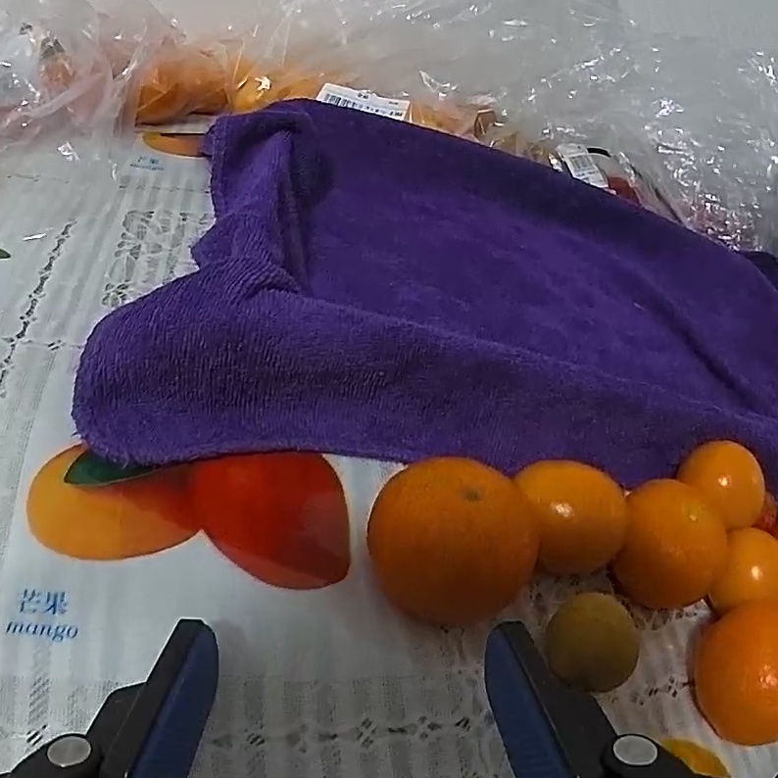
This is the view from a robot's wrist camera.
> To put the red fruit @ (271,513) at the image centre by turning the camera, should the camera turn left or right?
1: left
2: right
1
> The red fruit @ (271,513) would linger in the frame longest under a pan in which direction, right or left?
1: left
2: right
1
